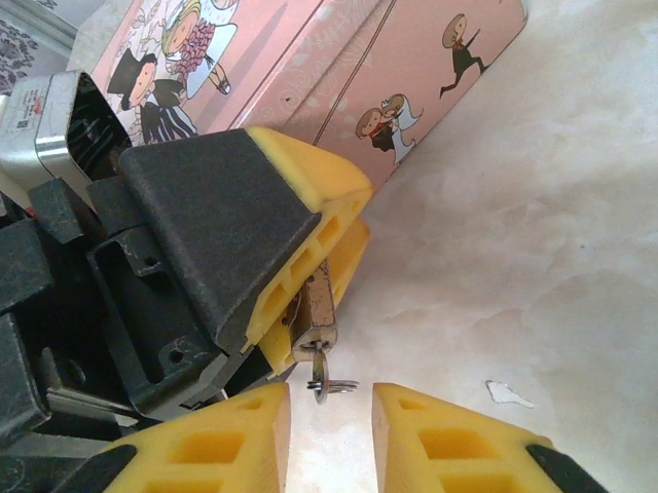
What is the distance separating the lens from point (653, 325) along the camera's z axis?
0.124 metres

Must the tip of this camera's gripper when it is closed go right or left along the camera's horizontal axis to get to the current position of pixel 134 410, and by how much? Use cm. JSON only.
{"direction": "left", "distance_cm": 4.5}

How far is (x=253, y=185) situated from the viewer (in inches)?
4.06

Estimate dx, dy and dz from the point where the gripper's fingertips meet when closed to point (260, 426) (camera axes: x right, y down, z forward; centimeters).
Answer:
(-1.3, -0.5, -2.3)

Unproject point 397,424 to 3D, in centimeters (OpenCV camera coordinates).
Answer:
(1.2, 3.0, 7.0)

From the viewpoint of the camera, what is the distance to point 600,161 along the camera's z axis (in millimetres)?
145

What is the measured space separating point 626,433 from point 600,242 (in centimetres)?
6.1

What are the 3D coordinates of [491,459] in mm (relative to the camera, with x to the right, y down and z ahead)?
(24, 31, 60)

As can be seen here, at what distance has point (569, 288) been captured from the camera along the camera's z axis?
0.141 meters

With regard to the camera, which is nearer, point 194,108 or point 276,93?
point 276,93

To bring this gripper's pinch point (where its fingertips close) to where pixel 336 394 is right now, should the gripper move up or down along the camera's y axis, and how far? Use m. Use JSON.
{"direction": "down", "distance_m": 0.031}

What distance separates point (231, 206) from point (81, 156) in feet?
0.236

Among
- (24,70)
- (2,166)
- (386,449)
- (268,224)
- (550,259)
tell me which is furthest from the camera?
(24,70)

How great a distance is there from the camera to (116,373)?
90 mm

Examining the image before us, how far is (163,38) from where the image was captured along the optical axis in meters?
0.199

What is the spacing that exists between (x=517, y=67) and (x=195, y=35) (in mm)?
142

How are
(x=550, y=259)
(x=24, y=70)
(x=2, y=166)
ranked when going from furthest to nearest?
(x=24, y=70) > (x=550, y=259) > (x=2, y=166)

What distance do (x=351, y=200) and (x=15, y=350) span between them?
0.084 meters

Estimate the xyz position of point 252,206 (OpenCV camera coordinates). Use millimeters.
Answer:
(-19, -11, 100)

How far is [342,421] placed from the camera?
0.181 meters

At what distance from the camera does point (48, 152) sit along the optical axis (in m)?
0.123

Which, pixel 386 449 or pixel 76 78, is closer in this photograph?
pixel 386 449

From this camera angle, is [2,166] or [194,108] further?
[194,108]

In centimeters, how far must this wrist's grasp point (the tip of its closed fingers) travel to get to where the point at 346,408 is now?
9.5

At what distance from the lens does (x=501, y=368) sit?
0.483ft

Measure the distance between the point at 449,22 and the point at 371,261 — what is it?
104 millimetres

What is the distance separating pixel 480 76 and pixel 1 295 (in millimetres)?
191
